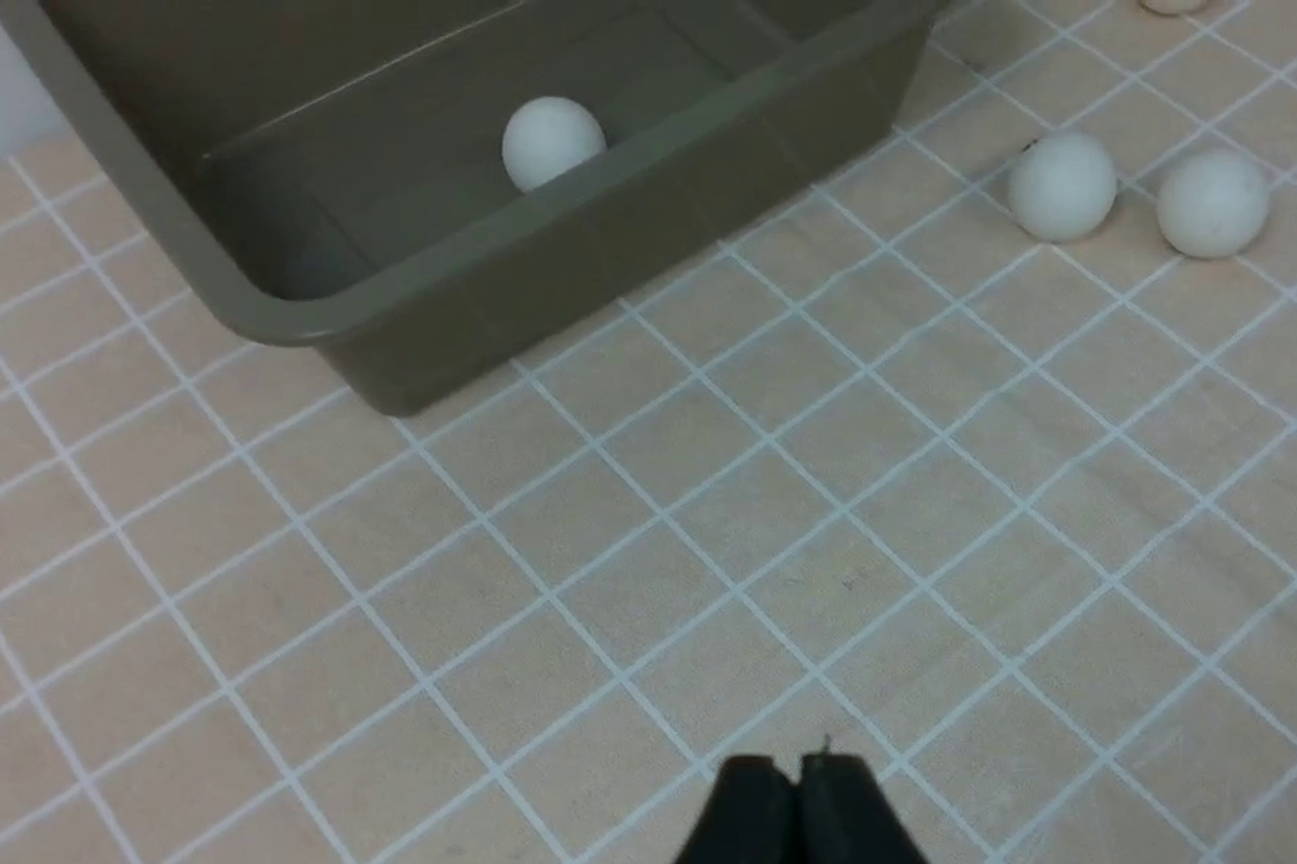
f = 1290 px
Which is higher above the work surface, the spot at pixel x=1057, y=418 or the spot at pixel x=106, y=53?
spot at pixel x=106, y=53
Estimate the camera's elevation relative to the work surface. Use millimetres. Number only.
370
